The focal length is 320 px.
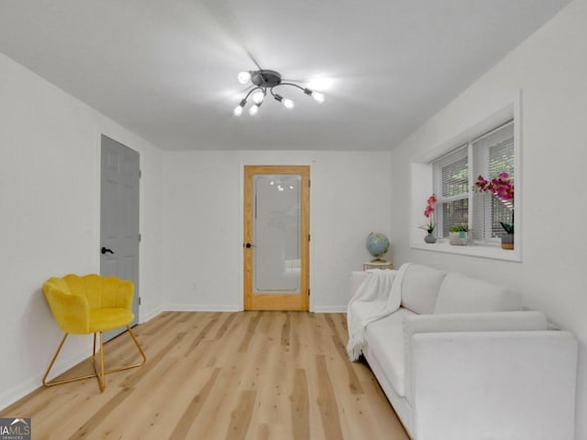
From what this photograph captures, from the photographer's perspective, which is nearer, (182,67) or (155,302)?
(182,67)

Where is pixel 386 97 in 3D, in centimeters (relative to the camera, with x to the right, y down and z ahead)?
(80, -106, 279)

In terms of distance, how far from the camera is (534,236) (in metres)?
1.89

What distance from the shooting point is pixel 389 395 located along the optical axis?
2.06m

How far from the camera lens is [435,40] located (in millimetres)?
1940

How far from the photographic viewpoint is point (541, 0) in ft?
5.28

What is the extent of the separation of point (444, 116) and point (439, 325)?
2.13 m

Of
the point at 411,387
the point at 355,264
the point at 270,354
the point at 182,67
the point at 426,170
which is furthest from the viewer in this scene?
the point at 355,264

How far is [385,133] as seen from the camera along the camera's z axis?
3823mm

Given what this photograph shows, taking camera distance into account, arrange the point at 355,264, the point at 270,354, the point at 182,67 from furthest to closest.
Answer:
the point at 355,264 → the point at 270,354 → the point at 182,67

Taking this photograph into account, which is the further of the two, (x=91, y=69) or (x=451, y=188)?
(x=451, y=188)

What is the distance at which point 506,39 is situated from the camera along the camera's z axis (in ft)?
6.36

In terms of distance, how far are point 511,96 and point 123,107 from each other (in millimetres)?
3159

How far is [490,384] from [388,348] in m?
0.61

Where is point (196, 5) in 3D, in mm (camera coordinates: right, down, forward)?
(-491, -1086, 1646)

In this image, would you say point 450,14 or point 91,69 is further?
point 91,69

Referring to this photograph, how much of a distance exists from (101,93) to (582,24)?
3.23 m

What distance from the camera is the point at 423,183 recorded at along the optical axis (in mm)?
3850

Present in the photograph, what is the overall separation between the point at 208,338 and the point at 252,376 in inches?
42.0

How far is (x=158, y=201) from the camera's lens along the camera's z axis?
4.58 meters

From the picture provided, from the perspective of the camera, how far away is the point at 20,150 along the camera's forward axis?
2281 millimetres

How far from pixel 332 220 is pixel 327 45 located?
2.87 metres

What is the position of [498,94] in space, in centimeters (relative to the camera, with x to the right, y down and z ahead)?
(140, -86, 221)
